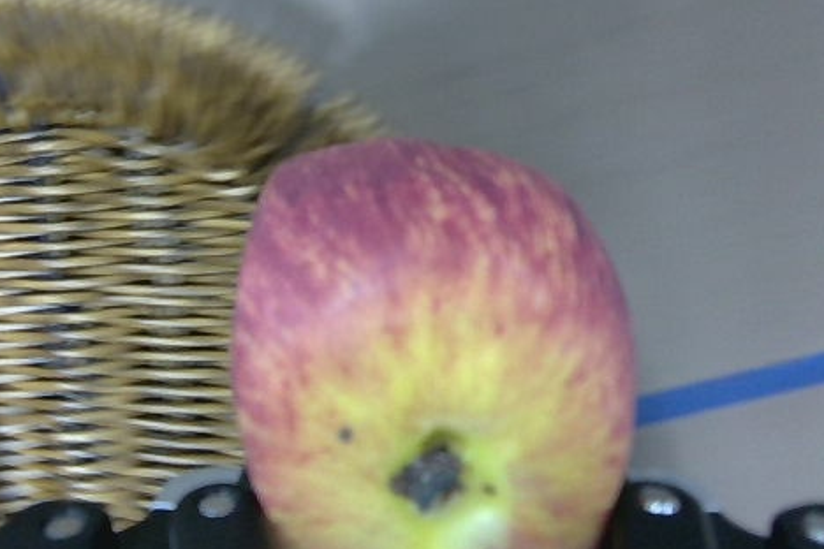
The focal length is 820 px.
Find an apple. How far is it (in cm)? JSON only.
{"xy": [434, 349], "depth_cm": 10.3}
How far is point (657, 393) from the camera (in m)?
0.253
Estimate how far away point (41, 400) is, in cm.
25.1
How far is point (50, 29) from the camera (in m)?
0.203
